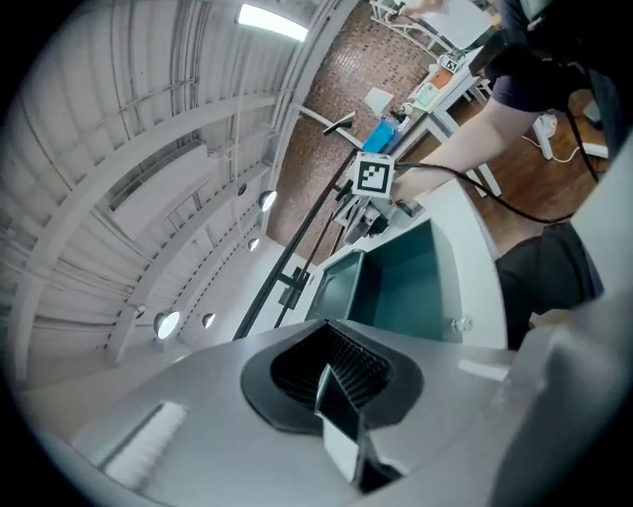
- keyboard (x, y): not in the image
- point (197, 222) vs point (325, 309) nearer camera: point (325, 309)
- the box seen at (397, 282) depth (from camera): 20.7 cm
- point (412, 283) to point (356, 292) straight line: 7.9 cm
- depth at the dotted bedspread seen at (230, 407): dotted bedspread not visible
